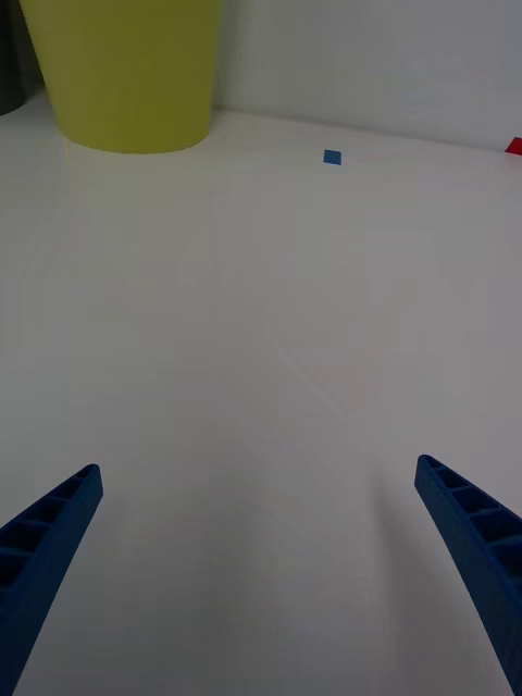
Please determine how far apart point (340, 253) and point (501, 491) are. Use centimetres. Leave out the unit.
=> 19.5
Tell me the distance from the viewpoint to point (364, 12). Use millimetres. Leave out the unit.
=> 456
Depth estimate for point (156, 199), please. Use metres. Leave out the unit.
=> 0.351
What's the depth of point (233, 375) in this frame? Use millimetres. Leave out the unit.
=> 226
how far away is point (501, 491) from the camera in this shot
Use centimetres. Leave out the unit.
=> 19.5
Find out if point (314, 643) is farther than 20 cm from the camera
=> No.
